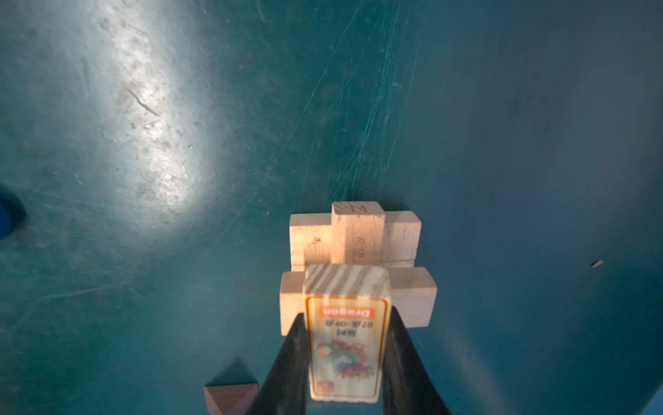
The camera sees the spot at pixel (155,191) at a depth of 4.9 in.
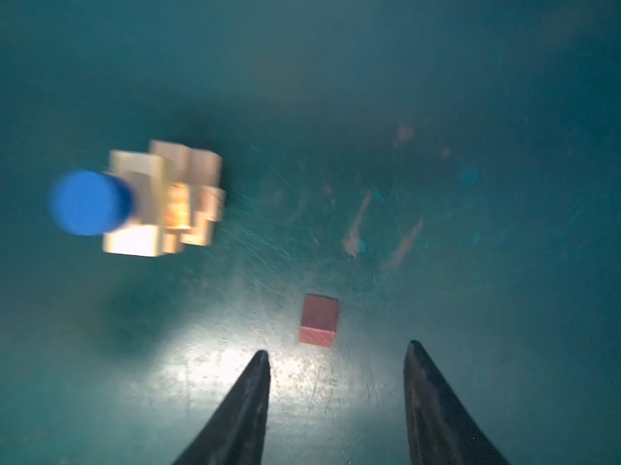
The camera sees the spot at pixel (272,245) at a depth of 9.3 in.
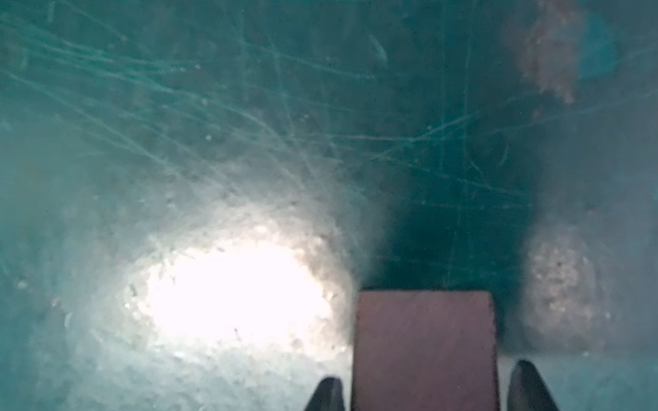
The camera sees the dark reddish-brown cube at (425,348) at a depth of 3.8 in.
